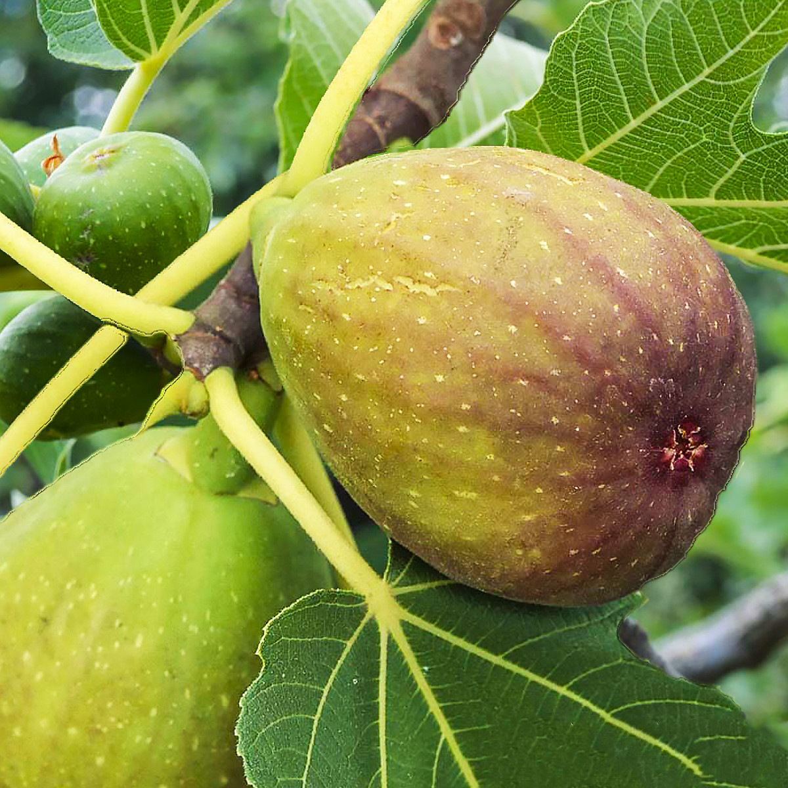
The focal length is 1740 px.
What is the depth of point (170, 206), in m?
0.236
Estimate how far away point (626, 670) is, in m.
0.215
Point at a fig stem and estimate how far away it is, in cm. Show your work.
Location: (287, 484)
Opposite edges: (206, 377), (375, 598)
Size in the image = √((375 − 206)² + (598 − 377)²) = 278 px
True size ≈ 3.3 cm
Distance = focal length × true size / size in the image = 1740 × 3.3 / 278 = 20.7 cm
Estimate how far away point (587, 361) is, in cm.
18.2
